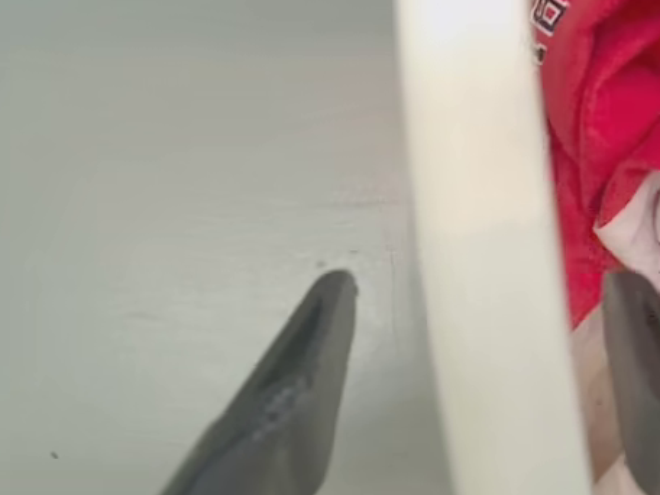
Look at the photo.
### What's the camera's distance to pixel (x=242, y=222)?
24.5cm.

### Is pixel (x=38, y=413) nearer than 10cm to the camera or not? True or false?
False.

### Tell me how far into the scene pixel (x=148, y=120) sits, measured from the camera.
25.0cm.

### how far away is pixel (x=133, y=107) from the camera in this shot
25.1cm.

### how far is it pixel (x=38, y=413) to pixel (x=242, y=222)
9.3cm.

### the camera and pixel (x=242, y=87) more than 32cm apart? True or false?
False.

